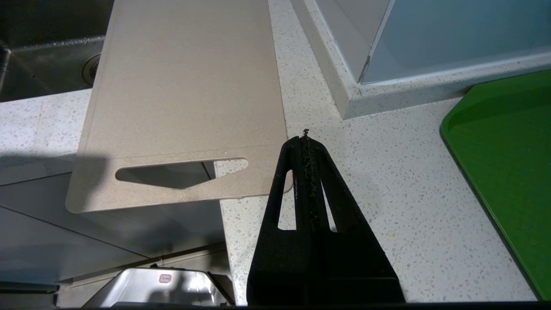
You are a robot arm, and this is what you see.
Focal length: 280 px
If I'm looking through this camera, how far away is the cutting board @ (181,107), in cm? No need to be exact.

36 centimeters

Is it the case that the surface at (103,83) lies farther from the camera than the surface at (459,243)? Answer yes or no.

yes

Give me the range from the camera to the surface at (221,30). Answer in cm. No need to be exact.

42 centimeters

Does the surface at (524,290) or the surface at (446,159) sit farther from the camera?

the surface at (446,159)

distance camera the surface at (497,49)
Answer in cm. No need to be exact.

33 centimeters

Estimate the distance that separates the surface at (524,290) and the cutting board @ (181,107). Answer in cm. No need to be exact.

42 centimeters

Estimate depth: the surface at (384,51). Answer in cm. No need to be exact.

29 centimeters

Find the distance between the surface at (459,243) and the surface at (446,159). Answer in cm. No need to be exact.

10 centimeters

